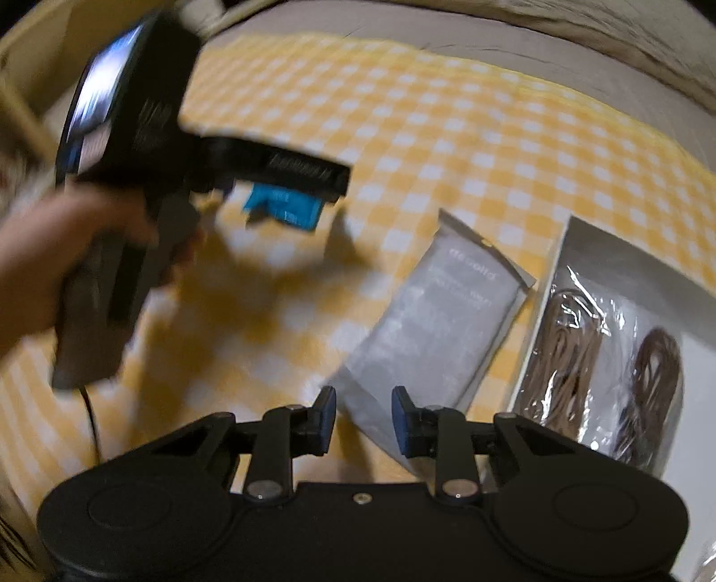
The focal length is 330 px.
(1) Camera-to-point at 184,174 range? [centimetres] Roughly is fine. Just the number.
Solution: 13
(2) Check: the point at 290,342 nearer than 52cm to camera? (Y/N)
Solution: Y
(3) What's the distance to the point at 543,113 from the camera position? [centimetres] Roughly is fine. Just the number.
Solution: 29
